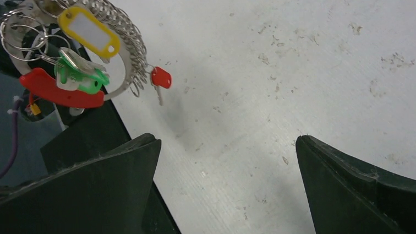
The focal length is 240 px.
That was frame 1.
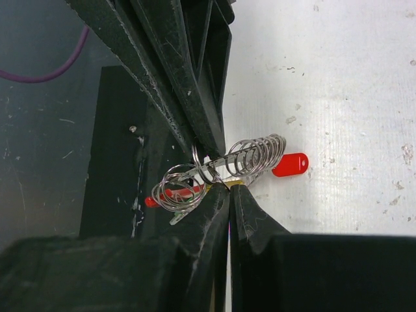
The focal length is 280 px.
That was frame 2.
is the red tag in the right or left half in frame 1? left
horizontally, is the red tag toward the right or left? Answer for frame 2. right
